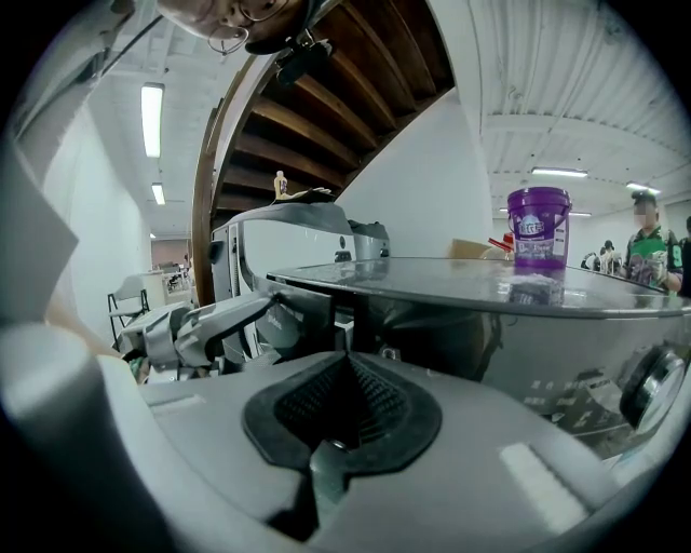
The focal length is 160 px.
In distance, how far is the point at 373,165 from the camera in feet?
4.97

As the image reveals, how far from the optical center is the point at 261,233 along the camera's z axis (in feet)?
1.65

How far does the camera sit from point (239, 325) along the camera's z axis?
0.15 meters

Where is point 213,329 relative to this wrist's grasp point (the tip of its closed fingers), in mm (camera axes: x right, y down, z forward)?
(-127, 4, 23)

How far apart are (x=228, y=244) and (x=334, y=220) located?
17.52 inches

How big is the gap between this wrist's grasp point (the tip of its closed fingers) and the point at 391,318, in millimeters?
43

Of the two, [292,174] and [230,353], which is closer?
[230,353]

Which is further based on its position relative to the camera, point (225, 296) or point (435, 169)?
point (435, 169)

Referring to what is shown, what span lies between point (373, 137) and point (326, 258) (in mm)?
1476

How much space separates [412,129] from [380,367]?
6.316 ft

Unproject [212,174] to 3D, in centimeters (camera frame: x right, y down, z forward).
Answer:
(-117.0, -83.9, 103.6)

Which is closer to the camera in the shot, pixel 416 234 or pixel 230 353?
pixel 230 353

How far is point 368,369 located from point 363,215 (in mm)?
1706

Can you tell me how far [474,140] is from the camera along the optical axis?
975mm

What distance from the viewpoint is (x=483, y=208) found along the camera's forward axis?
3.474ft

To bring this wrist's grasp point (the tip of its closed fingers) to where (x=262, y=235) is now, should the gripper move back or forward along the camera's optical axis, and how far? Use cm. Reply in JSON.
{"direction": "forward", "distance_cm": 39.6}

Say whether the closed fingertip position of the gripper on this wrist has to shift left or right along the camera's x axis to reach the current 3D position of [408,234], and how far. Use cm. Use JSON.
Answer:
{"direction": "right", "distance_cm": 55.7}

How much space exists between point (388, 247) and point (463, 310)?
1299 mm

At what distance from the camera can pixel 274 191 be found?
133.1cm

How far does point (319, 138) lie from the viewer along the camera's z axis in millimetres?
1084

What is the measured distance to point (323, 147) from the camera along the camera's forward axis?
45.92 inches

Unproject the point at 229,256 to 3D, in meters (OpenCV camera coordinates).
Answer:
(-0.477, -0.062, 0.570)

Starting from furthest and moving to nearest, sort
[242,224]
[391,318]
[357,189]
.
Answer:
[357,189] > [242,224] > [391,318]

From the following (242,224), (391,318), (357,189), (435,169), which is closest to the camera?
(391,318)

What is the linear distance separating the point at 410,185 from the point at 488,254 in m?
1.04

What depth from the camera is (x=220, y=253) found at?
61.0cm

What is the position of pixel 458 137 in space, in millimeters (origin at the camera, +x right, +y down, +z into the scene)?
(972, -1188, 1035)
